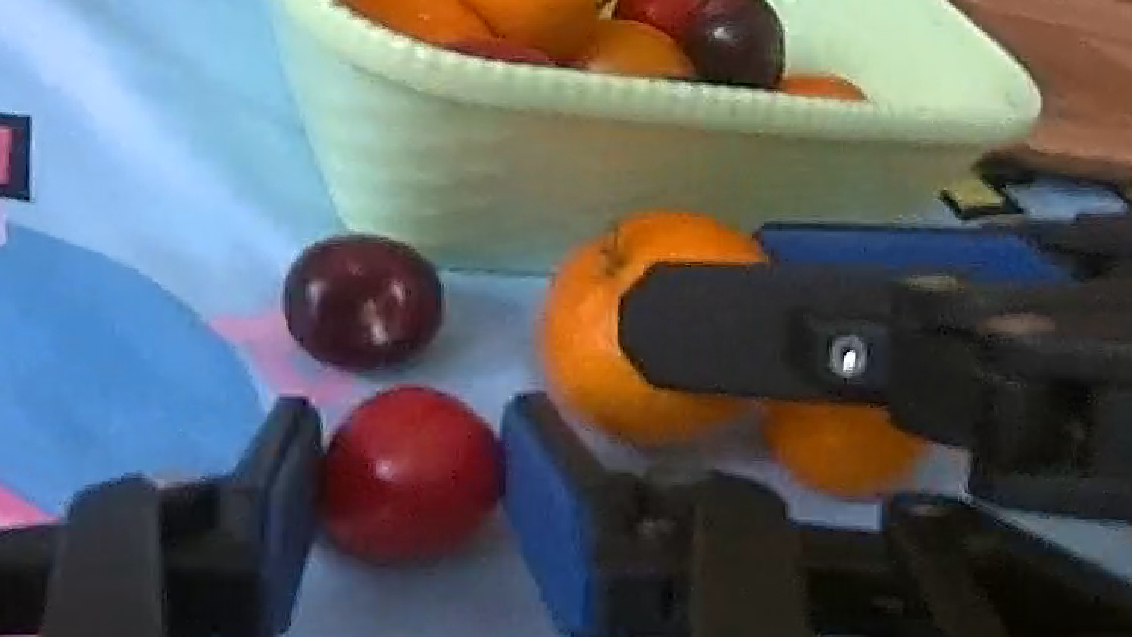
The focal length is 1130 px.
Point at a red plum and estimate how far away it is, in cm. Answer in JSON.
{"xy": [409, 476], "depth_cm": 14.6}
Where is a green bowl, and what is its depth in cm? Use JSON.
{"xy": [644, 109], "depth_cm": 18.0}
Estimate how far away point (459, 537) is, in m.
0.151
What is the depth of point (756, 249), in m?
0.180
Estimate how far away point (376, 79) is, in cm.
18.1
